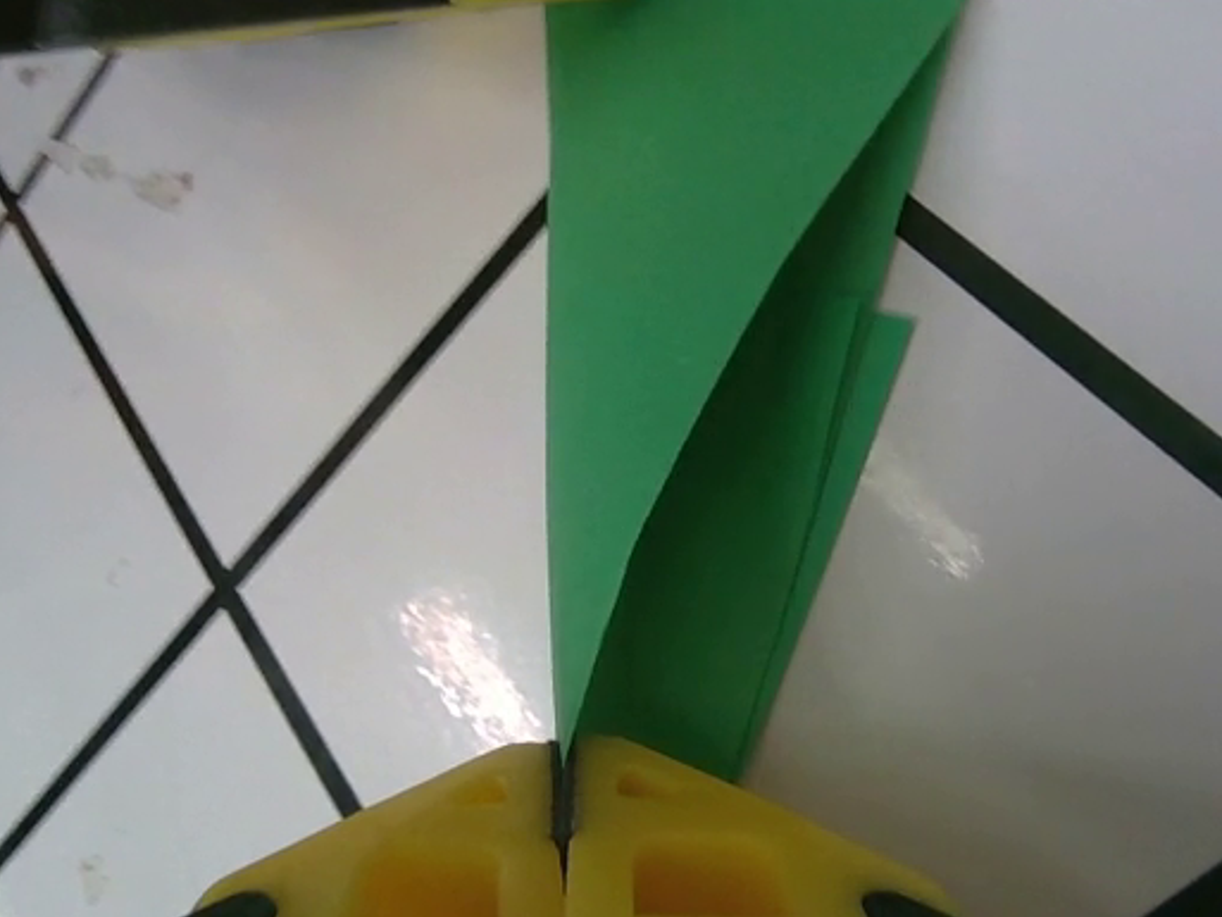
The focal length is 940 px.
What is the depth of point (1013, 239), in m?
0.094
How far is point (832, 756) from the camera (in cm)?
9.6
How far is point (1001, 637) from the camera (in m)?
0.090
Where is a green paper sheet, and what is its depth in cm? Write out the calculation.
Pixel: (744, 108)
Endpoints: (550, 261), (906, 331)
Span in the image = sqrt((906 - 550)^2 + (331 - 261)^2) = 363 px
Real span ≈ 4.4 cm
Depth = focal length * real span / span in the image = 940 * 4.4 / 363 = 11.4 cm
